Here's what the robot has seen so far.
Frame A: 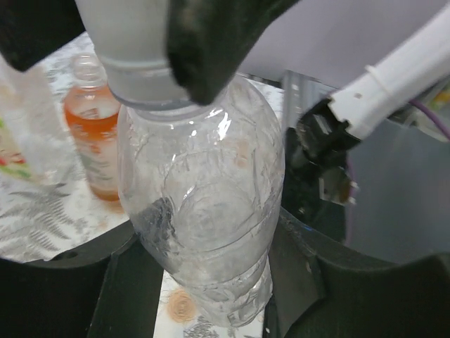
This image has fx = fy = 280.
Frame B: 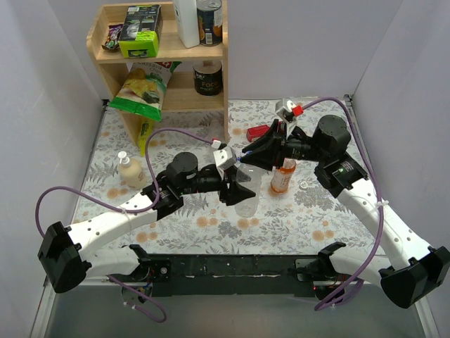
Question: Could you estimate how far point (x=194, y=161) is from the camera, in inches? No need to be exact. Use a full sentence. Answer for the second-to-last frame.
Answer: The photo places point (x=194, y=161) at a depth of 3 inches.

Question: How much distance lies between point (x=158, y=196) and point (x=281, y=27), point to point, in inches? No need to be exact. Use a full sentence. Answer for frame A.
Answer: Between point (x=158, y=196) and point (x=281, y=27), the distance is 24 inches.

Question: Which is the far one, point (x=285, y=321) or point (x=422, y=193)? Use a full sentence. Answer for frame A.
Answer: From the camera's viewpoint, the farther of point (x=285, y=321) and point (x=422, y=193) is point (x=422, y=193).

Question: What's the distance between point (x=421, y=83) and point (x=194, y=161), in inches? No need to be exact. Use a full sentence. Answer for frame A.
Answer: The estimated distance from point (x=194, y=161) to point (x=421, y=83) is 14 inches.

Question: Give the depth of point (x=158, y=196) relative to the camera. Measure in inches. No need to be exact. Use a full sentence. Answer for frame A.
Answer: Relative to the camera, point (x=158, y=196) sits at a depth of 3 inches.

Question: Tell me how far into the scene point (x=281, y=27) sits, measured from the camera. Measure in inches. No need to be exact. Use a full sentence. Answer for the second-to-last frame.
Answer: The distance between the lens and point (x=281, y=27) is 23 inches.

